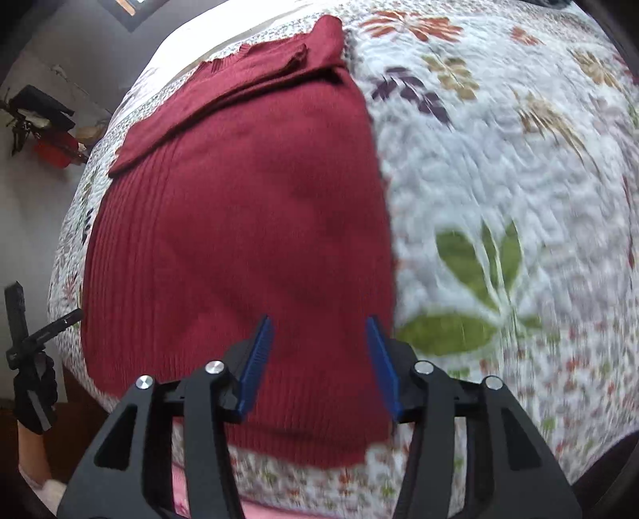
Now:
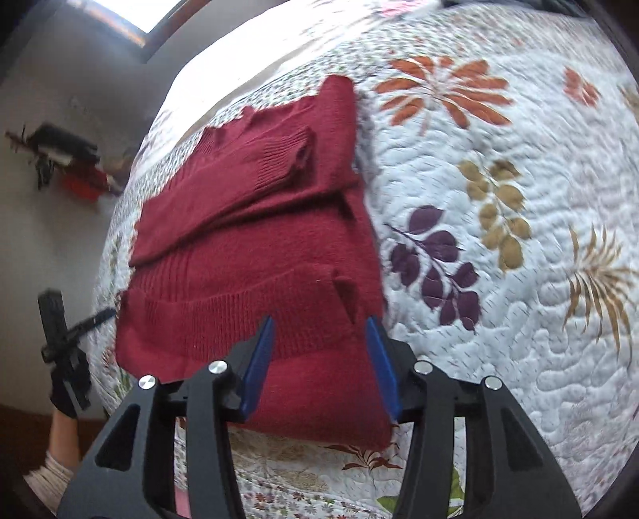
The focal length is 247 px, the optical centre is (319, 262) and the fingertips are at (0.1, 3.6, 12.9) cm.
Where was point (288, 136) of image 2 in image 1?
[284, 51]
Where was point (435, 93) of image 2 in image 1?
[404, 25]
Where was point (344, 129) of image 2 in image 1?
[334, 38]
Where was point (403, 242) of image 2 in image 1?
[383, 80]
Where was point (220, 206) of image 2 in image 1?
[218, 94]
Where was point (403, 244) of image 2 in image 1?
[382, 80]
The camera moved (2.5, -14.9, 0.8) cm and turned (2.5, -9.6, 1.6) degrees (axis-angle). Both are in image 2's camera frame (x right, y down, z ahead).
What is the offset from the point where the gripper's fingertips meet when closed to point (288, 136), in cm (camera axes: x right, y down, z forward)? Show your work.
In image 1: (284, 51)
Lens distortion: too large to triangulate
Estimated depth ≈ 27.4 cm
Right of the camera ≈ -3.8 cm
Down from the camera ≈ -15.5 cm
From the fingertips = (right, down, depth) − fingertips = (-3.8, -15.5, 27.4) − (0.1, 3.6, 12.9) = (-3.9, -19.1, 14.5) cm
Between the fingers? no
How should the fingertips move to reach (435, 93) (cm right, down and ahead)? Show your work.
In image 1: (404, 25)
Lens distortion: too large to triangulate
Estimated depth ≈ 18.1 cm
Right of the camera ≈ 11.4 cm
Down from the camera ≈ -16.7 cm
From the fingertips = (right, down, depth) − fingertips = (11.4, -16.7, 18.1) − (0.1, 3.6, 12.9) = (11.3, -20.3, 5.2) cm
Between the fingers? no
